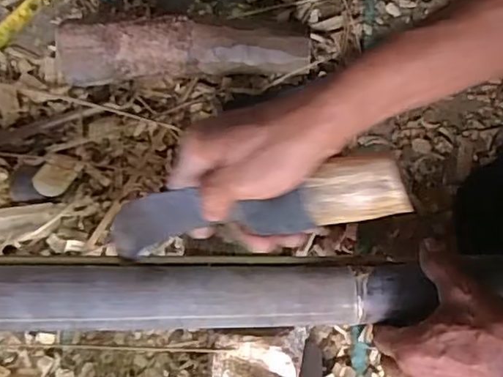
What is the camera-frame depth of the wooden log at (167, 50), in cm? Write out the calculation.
Opposite edges: (56, 55), (310, 39)
Actual size across the view ≈ 26.4 cm
Apparent size = sqrt((310 - 56)^2 + (55 - 39)^2) = 255 px
Focal length ≈ 570 px
Depth = focal length * actual size / apparent size = 570 * 26.4 / 255 = 59.0 cm
